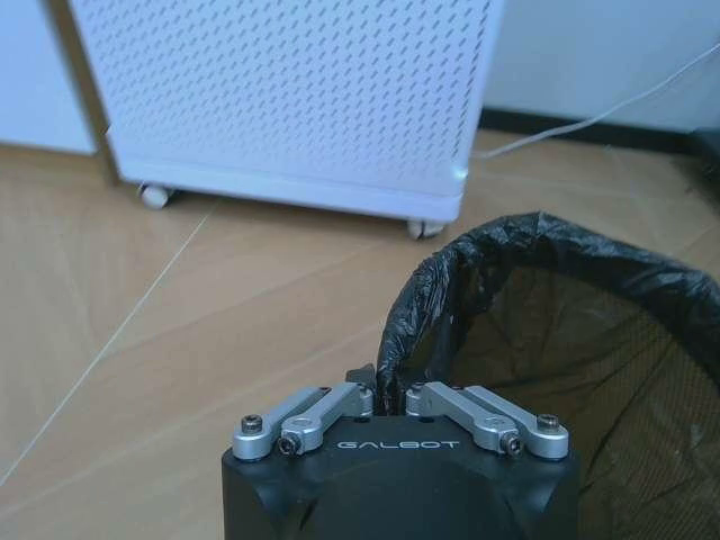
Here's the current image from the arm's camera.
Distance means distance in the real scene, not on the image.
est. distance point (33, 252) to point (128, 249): 138 millimetres
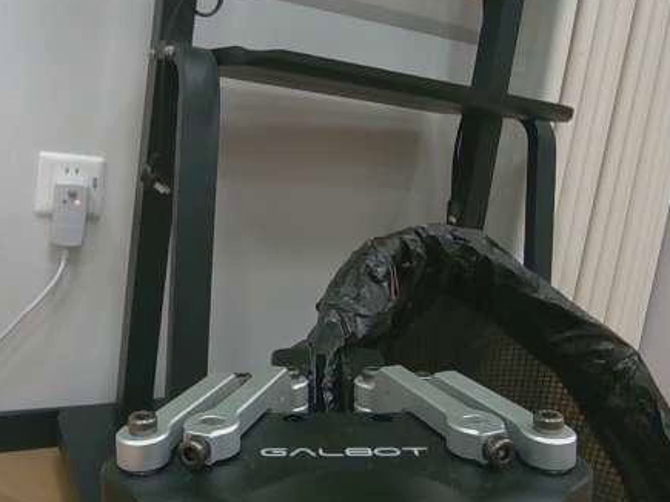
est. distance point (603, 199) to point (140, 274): 814 millimetres
